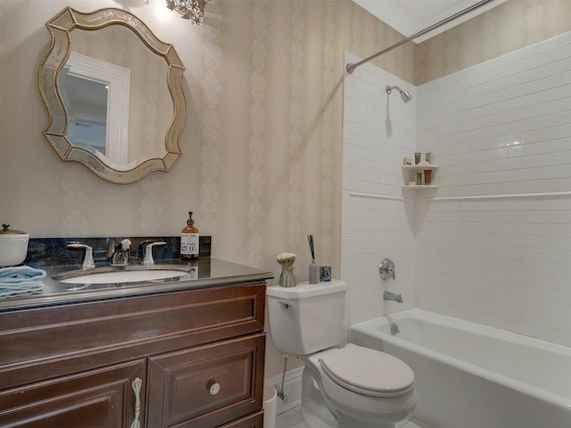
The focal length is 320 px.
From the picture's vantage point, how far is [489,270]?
7.41ft

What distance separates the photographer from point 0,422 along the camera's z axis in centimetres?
75

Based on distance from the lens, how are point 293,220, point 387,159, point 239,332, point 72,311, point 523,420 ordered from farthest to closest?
point 387,159 → point 293,220 → point 523,420 → point 239,332 → point 72,311

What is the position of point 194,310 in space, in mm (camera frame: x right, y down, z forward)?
(-290, 310, 1038)

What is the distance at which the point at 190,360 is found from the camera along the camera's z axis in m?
1.02

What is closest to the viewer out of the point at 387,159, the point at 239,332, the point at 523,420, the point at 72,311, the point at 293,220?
the point at 72,311

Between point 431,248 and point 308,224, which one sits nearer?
point 308,224

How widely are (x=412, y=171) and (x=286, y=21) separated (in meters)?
1.54

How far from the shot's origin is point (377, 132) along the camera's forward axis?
8.17 ft

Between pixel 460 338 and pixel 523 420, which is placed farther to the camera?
pixel 460 338

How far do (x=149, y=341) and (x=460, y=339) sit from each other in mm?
2158

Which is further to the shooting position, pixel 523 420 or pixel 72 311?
pixel 523 420

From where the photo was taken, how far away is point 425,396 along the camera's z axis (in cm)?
178

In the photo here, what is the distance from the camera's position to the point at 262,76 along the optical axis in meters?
1.88

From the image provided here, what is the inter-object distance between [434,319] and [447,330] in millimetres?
132

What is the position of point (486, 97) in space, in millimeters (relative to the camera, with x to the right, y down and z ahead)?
(1490, -862, 2333)

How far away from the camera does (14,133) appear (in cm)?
123

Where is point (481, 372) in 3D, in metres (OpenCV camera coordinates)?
(0.97, 0.79, 1.56)

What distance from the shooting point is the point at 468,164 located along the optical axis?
94.5 inches

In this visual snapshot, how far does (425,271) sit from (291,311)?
152 centimetres

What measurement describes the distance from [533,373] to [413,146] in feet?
6.03

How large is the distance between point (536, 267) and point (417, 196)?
999 millimetres

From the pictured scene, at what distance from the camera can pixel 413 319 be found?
248 centimetres
